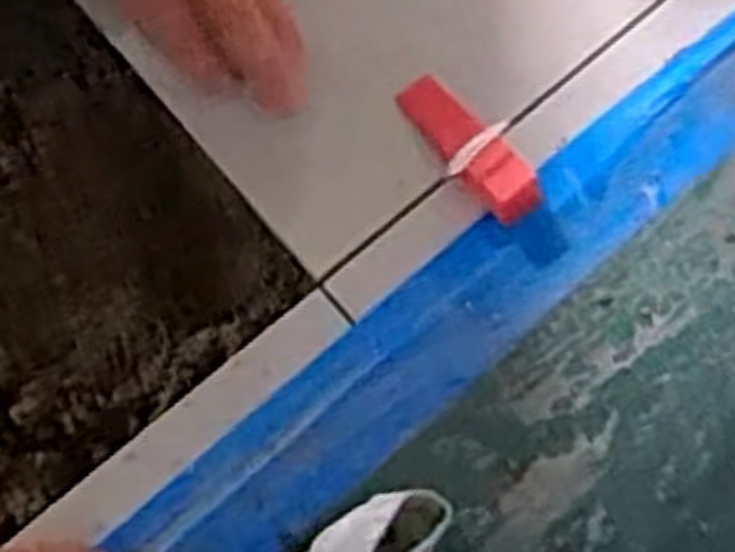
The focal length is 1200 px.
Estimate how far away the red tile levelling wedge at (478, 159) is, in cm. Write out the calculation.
Edge pixels: (409, 84), (534, 212)
Physical size ≈ 7.0 cm
Apparent size = √((534 − 409)² + (212 − 84)²) = 179 px
Distance = focal length × physical size / apparent size = 1200 × 7.0 / 179 = 46.9 cm
